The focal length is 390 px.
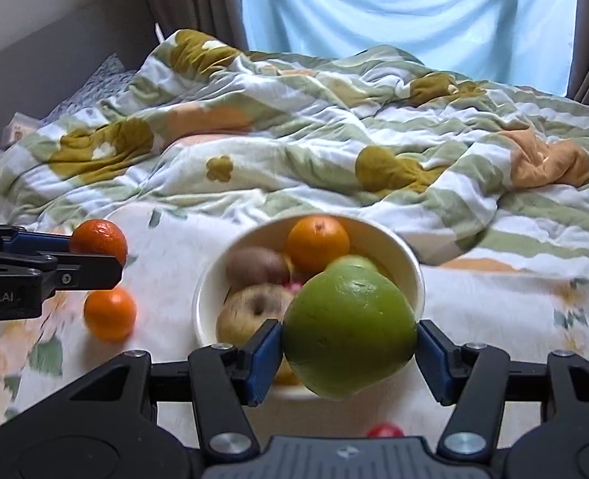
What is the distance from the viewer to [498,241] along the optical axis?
0.62m

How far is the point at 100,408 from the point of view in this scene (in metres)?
0.07

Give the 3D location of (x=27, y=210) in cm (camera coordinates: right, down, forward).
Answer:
(-72.2, -7.3, 89.3)

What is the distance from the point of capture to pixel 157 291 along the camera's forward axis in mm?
404

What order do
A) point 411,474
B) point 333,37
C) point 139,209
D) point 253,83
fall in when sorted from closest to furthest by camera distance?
point 411,474 < point 139,209 < point 253,83 < point 333,37

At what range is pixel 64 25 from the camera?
3.772 feet

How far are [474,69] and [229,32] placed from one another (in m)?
0.97

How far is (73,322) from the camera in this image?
38.6 centimetres

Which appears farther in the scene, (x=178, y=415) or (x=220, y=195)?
(x=220, y=195)

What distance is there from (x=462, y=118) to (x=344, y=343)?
0.94 m

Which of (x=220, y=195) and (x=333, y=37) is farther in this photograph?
(x=333, y=37)

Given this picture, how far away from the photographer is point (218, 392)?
79 millimetres

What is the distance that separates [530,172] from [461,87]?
18.72 inches

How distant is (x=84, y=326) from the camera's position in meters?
0.38

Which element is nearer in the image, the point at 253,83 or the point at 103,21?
the point at 253,83

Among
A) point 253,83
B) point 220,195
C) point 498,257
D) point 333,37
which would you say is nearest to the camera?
point 498,257

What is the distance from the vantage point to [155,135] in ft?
3.33

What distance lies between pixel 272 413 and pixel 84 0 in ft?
5.51

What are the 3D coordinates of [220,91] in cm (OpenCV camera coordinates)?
(-20.2, -38.5, 98.9)

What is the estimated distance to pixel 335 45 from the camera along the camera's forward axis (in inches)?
57.66

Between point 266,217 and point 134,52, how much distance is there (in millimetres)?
1225

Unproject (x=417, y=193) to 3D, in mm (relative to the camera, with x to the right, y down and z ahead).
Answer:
(205, -77, 647)

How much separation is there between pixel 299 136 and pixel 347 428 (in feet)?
2.50
